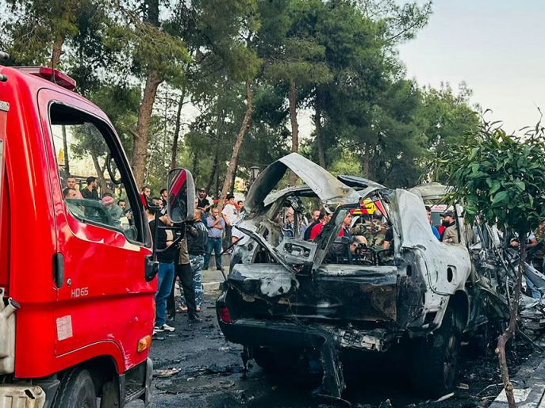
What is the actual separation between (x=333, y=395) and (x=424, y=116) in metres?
37.0

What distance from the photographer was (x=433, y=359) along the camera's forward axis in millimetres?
6272

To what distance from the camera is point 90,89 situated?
1831 centimetres

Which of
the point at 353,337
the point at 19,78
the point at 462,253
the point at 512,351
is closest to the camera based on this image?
the point at 19,78

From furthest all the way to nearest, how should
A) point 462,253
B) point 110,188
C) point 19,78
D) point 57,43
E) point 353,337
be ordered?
point 57,43
point 462,253
point 353,337
point 110,188
point 19,78

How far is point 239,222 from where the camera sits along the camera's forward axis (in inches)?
269

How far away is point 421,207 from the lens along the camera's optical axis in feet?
21.8

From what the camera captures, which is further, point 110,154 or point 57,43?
point 57,43

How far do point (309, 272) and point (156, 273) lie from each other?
1.82 meters

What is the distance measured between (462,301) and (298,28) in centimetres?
2360

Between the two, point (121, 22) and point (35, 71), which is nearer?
point (35, 71)

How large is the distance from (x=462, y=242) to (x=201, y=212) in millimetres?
5745

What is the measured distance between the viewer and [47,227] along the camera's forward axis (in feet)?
10.5

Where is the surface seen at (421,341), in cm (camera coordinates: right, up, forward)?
(129, -119, 624)

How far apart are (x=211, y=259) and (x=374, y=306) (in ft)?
53.8

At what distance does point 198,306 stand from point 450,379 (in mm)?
6240

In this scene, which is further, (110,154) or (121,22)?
(121,22)

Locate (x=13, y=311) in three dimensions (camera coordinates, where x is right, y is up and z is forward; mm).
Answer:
(-1068, -449, 3119)

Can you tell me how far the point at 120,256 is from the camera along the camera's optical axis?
398 centimetres

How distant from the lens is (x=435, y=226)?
9.61m

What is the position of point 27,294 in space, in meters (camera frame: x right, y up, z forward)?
(-1.01, -0.38, 3.11)

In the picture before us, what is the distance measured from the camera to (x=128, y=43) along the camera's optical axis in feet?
54.1

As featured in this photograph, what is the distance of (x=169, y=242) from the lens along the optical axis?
9.06 m
